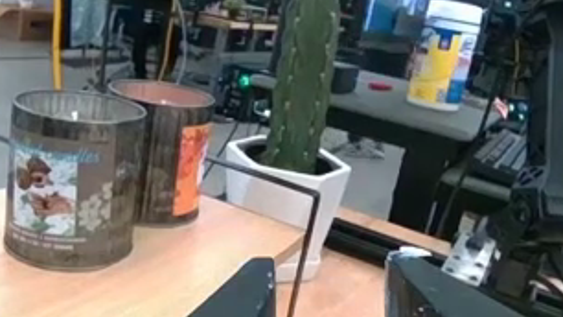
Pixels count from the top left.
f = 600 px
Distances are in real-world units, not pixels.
**Question:** Any idea how far the spot at <2, 316> is from the spot at <420, 174>? No need to be exact. Spell it out.
**Answer:** Thirty-six inches.

**Question:** What's the distance from my viewpoint to the spot at <315, 185>? No need to be exact. Spell it out.
**Answer:** Twenty-six inches.

**Question:** Kindly provide the distance between the spot at <236, 148> and the spot at <153, 163>. No need to be exact. Spell it out.
**Answer:** Twelve inches.

**Question:** Is the spot at <326, 196> or is the spot at <153, 163> the farther one from the camera?
**Answer:** The spot at <326, 196>.

**Question:** camera to the spot at <420, 174> longer than camera to the spot at <236, 148>? Yes or no?
**Answer:** Yes.

**Question:** Depth of the spot at <89, 174> from the viewer? No need to be exact. Spell it out.
**Answer:** Thirteen inches.

**Question:** What's the depth of the spot at <2, 316> in this frame? No need to be exact. Spell it out.
**Answer:** Eleven inches.

